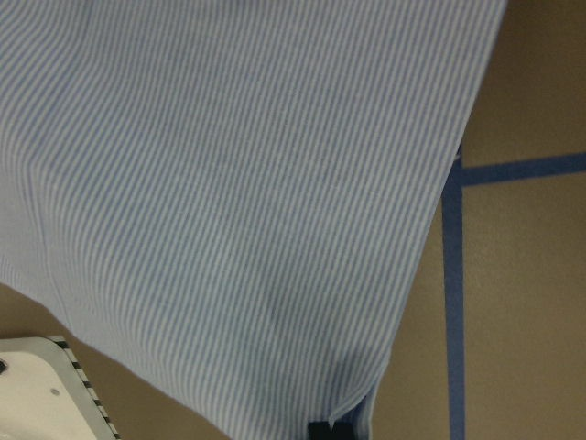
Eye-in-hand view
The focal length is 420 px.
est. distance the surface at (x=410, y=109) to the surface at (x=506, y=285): 10.9 cm
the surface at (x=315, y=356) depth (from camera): 17.1 cm
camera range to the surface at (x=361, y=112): 17.0 cm
